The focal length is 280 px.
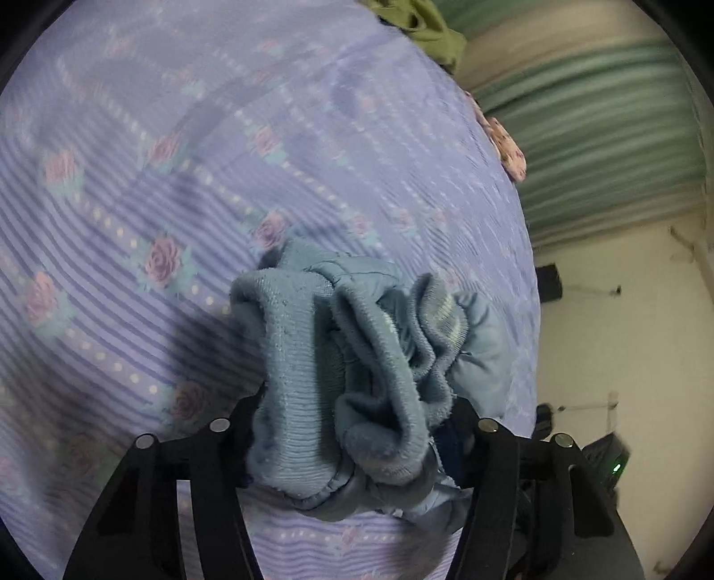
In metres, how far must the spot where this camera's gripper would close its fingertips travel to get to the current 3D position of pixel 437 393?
0.05

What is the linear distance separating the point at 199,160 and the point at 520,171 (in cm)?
123.0

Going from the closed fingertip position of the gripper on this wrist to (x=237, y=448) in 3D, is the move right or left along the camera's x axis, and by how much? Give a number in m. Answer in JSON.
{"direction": "left", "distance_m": 0.035}

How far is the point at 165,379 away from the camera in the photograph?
0.10 metres

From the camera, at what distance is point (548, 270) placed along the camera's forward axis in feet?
6.49

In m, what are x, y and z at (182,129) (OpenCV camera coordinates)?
(-0.101, -0.102, 0.114)

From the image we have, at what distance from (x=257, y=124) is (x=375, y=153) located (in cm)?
12.0

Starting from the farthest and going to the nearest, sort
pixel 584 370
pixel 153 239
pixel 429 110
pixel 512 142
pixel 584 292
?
pixel 584 292 → pixel 584 370 → pixel 512 142 → pixel 429 110 → pixel 153 239

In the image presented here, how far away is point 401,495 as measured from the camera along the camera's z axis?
3.07 inches

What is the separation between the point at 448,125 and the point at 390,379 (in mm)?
524

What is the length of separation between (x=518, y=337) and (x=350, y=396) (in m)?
0.52

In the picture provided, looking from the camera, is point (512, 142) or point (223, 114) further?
point (512, 142)

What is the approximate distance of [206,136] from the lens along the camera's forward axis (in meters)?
0.12

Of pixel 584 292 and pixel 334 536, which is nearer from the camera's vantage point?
pixel 334 536

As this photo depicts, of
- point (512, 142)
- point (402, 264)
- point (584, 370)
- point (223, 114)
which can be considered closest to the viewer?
point (223, 114)

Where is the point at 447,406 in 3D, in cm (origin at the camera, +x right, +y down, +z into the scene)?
(3.1, 3.5, 8.3)

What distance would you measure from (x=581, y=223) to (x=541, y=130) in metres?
0.99

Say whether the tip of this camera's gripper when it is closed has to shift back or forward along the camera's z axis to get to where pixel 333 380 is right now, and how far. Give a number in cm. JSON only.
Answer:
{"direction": "back", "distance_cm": 4.8}

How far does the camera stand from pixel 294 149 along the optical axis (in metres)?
0.17

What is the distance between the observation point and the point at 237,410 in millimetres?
84

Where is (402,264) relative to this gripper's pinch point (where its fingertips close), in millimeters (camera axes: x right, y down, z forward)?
(41, -65, 92)

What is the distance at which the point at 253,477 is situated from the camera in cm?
6.5

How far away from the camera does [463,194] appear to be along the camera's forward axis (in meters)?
0.36

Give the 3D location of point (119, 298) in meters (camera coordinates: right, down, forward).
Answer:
(-0.102, -0.001, 0.088)

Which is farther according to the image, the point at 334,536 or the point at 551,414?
the point at 551,414

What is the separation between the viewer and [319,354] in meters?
0.08

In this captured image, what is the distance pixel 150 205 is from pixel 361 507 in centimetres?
16.3
